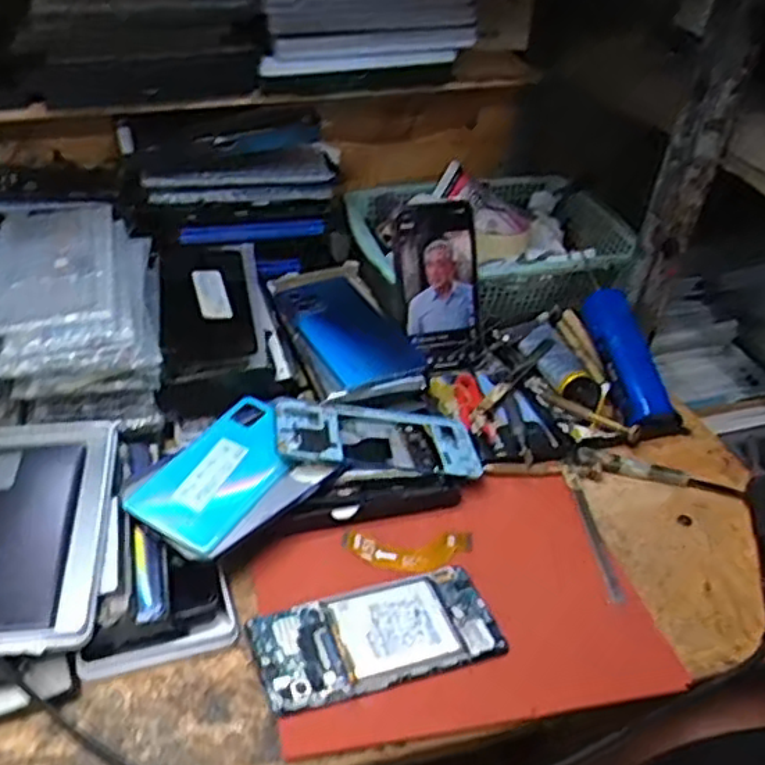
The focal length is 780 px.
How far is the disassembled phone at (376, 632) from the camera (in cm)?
50.0
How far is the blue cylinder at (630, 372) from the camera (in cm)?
67.8
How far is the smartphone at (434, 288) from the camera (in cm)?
70.5
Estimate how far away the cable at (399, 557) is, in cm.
55.9
